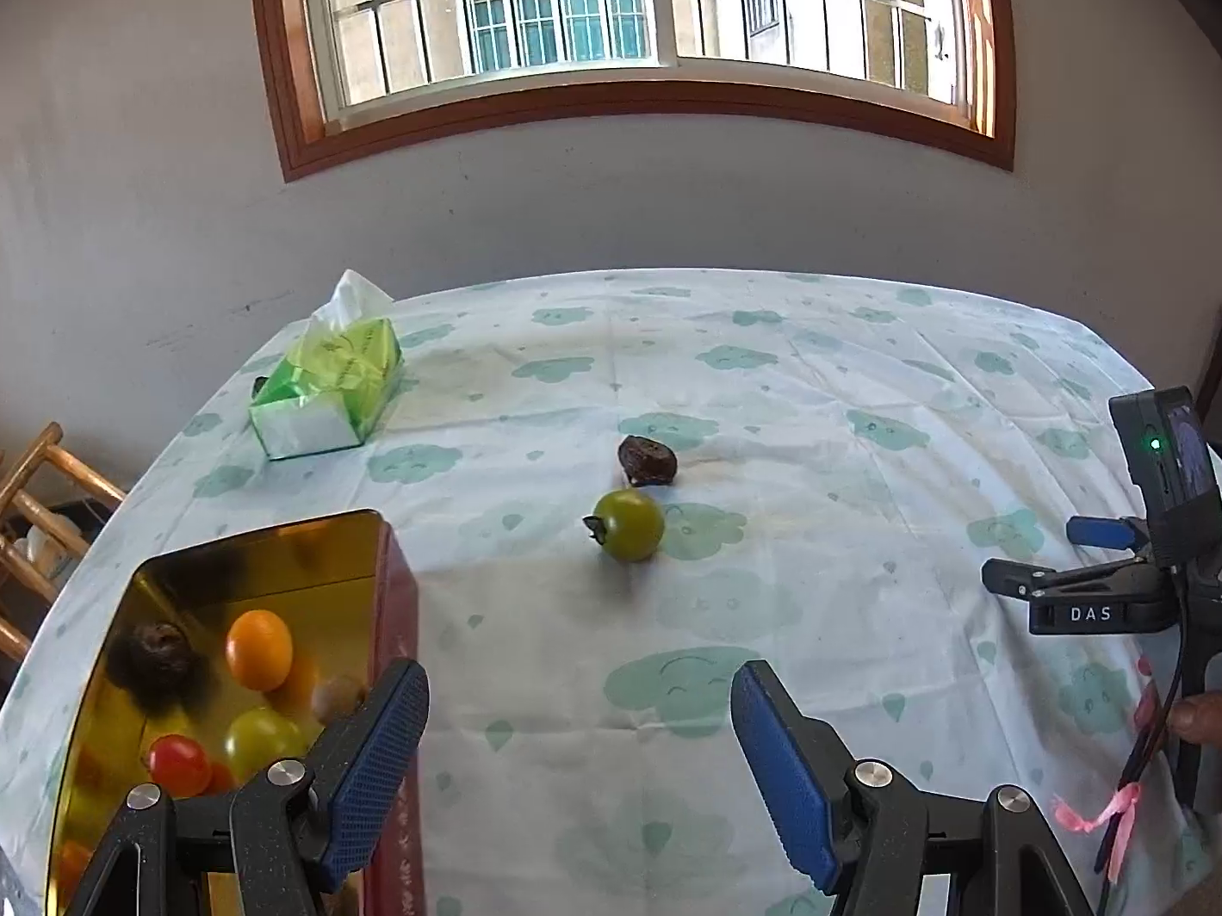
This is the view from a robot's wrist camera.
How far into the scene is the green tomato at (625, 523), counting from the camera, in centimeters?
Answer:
25.6
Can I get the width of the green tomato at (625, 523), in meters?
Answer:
0.036
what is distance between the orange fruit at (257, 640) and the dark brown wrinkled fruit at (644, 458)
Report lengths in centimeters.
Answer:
22.8
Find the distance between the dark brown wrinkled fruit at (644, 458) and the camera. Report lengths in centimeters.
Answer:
29.8
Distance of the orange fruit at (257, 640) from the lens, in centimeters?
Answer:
21.6
